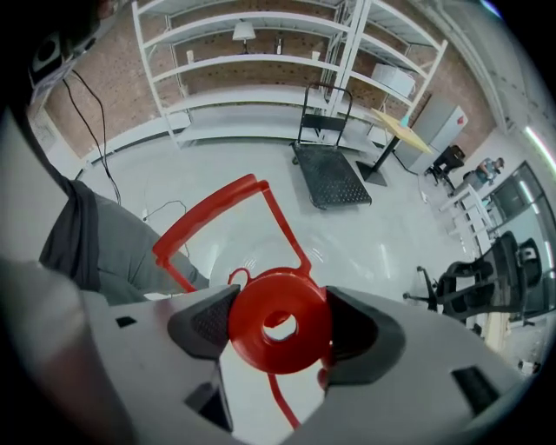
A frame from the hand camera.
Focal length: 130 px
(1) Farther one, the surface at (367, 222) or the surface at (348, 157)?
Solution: the surface at (348, 157)
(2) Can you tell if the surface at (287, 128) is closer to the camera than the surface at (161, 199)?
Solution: no
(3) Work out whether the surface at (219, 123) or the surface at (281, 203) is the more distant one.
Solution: the surface at (219, 123)
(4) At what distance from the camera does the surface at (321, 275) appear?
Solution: 0.94 m
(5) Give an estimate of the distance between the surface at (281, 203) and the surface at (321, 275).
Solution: 0.70 m
